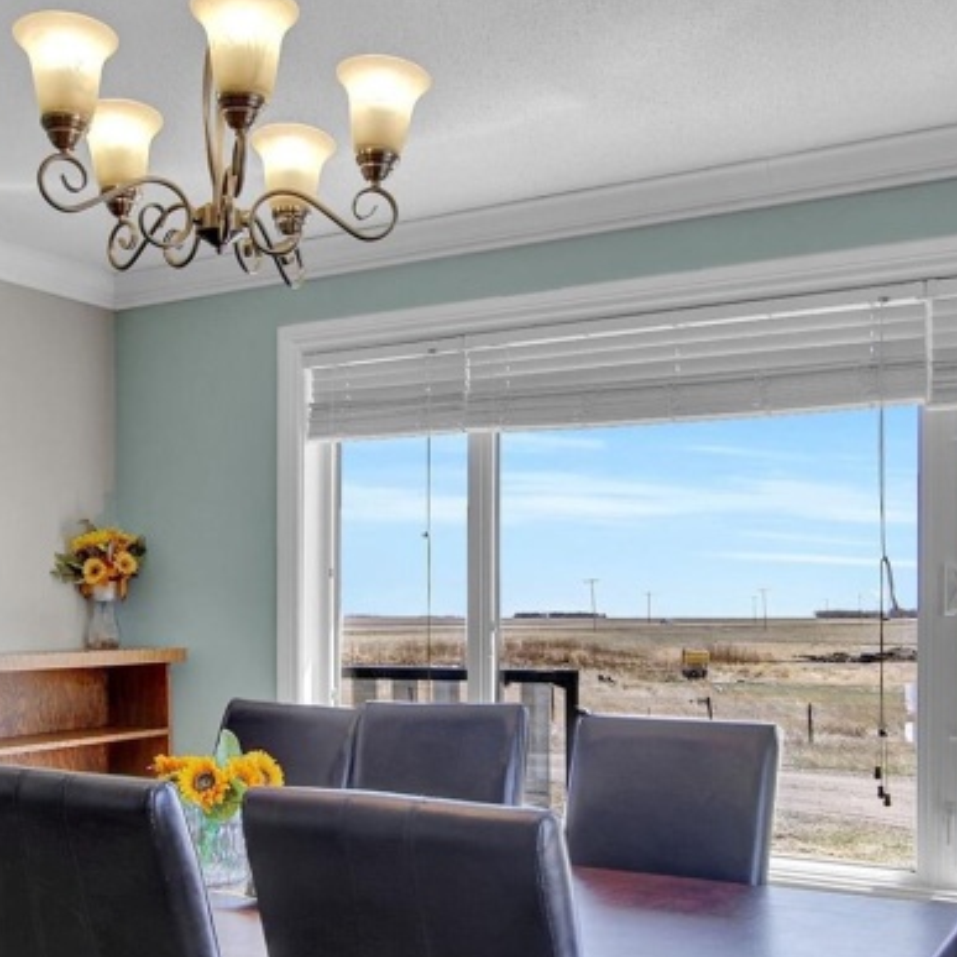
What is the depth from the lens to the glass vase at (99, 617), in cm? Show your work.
Opposite edges: (102, 585), (101, 650)
Real span across the view ≈ 22.3 cm
Apparent span = √((102 − 101)² + (650 − 585)²) = 65 px
Focal length ≈ 1260 px
Depth = focal length × real span ÷ apparent span = 1260 × 22.3 ÷ 65 = 432.3 cm
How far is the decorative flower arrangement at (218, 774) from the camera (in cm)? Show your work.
Opposite edges: (152, 768), (283, 785)
Real span across the view ≈ 23.6 cm
Apparent span = √((283 − 152)² + (785 − 768)²) = 132 px
Depth = focal length × real span ÷ apparent span = 1260 × 23.6 ÷ 132 = 225.3 cm
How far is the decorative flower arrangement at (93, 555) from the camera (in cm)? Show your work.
Opposite edges: (65, 538), (140, 576)
Real span across the view ≈ 28.3 cm
Apparent span = √((140 − 65)² + (576 − 538)²) = 84 px
Depth = focal length × real span ÷ apparent span = 1260 × 28.3 ÷ 84 = 424.5 cm
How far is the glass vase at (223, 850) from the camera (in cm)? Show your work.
Opposite edges: (213, 813), (227, 907)
Real span across the view ≈ 17.8 cm
Apparent span = √((227 − 213)² + (907 − 813)²) = 95 px
Depth = focal length × real span ÷ apparent span = 1260 × 17.8 ÷ 95 = 236.1 cm
